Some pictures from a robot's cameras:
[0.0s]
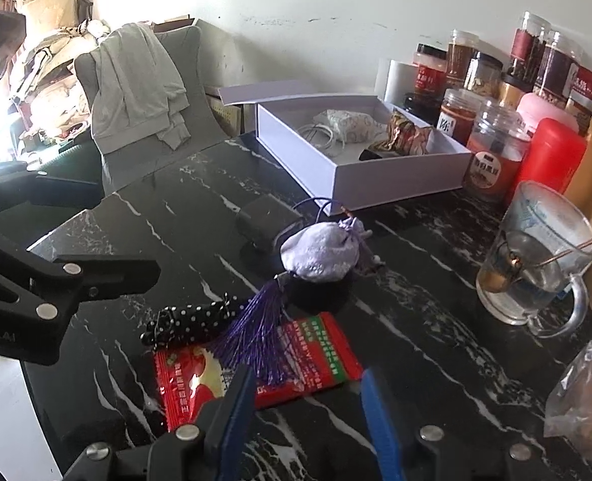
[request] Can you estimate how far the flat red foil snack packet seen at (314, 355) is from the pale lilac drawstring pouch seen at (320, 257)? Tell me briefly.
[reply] Approximately 76 mm.
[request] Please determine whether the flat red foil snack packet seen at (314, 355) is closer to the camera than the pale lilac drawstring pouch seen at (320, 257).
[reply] yes
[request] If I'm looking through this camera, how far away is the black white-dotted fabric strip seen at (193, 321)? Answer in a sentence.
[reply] The depth is 206 mm.
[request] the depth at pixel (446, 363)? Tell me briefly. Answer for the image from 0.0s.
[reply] 210 mm, roughly.
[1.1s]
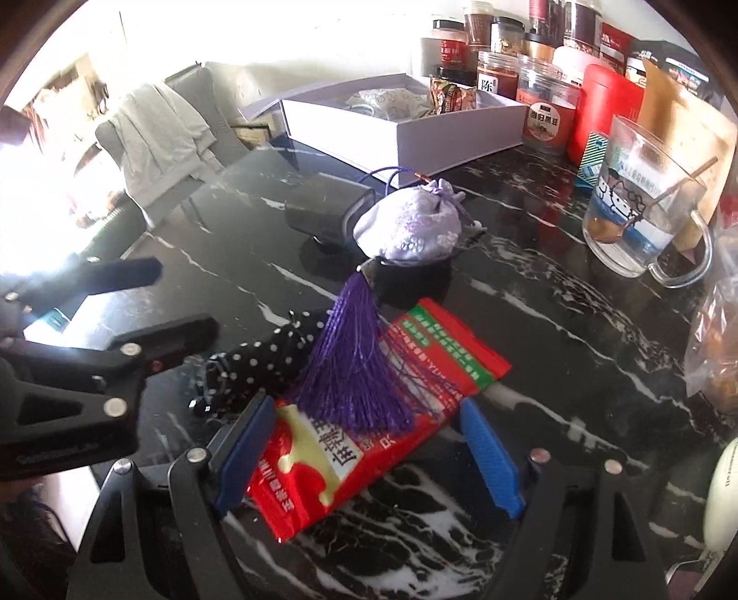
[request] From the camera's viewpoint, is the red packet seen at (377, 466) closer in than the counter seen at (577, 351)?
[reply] yes
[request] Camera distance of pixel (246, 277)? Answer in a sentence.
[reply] I'd say 188 mm.
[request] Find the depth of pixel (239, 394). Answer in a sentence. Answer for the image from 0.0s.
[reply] It's about 92 mm away.
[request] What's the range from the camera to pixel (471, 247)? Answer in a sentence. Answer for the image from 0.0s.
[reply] It's roughly 317 mm from the lens.
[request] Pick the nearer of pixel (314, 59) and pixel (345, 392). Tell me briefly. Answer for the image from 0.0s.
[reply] pixel (345, 392)
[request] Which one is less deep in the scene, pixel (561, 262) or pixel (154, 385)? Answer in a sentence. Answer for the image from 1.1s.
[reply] Pixel (154, 385) is nearer the lens.
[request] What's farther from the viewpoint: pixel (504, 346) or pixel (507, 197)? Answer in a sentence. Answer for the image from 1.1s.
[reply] My answer is pixel (507, 197).
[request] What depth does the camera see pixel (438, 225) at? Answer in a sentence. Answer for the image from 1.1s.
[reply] Its depth is about 145 mm.
